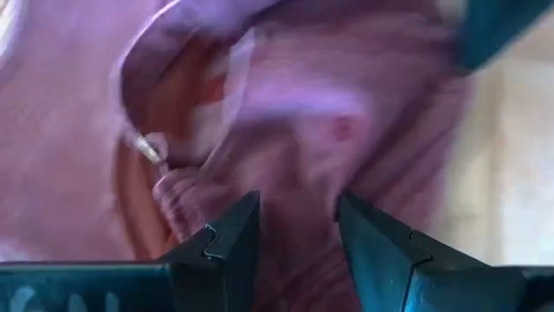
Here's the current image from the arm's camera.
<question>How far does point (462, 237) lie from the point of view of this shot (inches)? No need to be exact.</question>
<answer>4 inches.</answer>
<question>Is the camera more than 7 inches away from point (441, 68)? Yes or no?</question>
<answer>No.</answer>
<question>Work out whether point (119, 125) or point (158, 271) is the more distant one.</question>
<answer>Point (119, 125).</answer>
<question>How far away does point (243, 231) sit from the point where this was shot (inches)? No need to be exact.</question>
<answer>3 inches.</answer>
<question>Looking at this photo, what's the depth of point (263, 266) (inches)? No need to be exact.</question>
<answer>4 inches.</answer>
